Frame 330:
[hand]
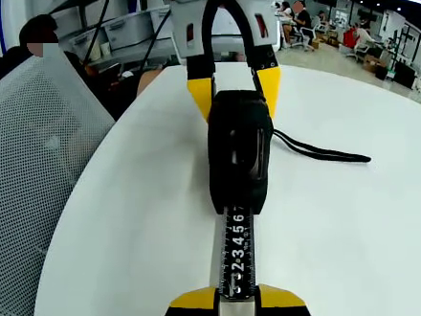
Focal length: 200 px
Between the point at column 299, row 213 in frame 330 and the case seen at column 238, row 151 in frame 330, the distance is 9 centimetres.
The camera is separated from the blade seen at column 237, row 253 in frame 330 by 12 centimetres.
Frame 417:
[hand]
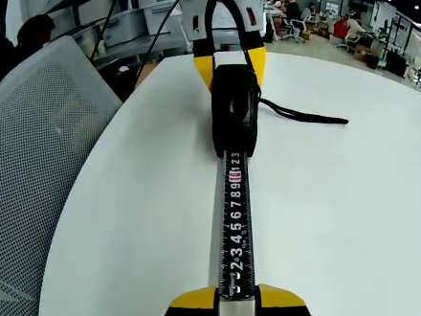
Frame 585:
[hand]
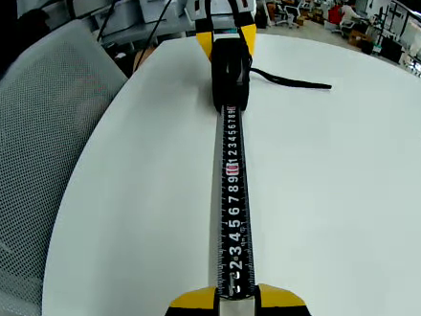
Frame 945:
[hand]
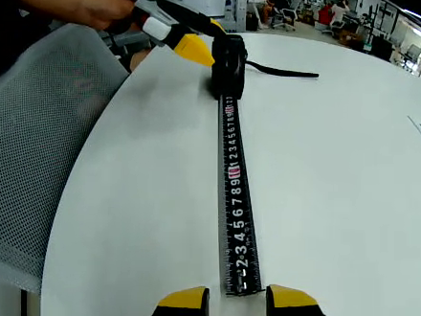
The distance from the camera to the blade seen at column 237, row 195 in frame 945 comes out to 16 centimetres.
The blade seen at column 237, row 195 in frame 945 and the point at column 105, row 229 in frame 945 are 12 centimetres apart.
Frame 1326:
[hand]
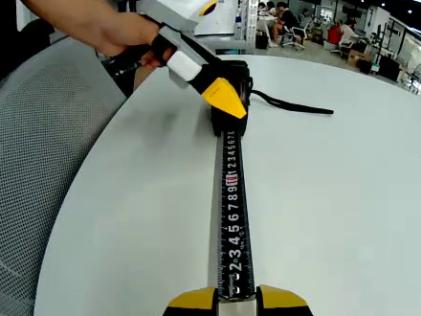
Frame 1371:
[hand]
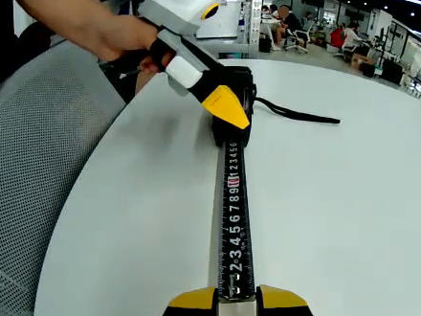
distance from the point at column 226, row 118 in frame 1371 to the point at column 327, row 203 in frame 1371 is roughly 14 centimetres
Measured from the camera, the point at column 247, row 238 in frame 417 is 13 centimetres away.
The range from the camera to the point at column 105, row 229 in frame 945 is 16 centimetres.
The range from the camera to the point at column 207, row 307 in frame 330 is 7 centimetres.
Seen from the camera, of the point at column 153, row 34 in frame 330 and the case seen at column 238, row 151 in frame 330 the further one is the point at column 153, row 34 in frame 330.
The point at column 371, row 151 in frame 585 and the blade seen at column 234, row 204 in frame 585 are 19 centimetres apart.
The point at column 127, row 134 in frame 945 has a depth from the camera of 25 centimetres.
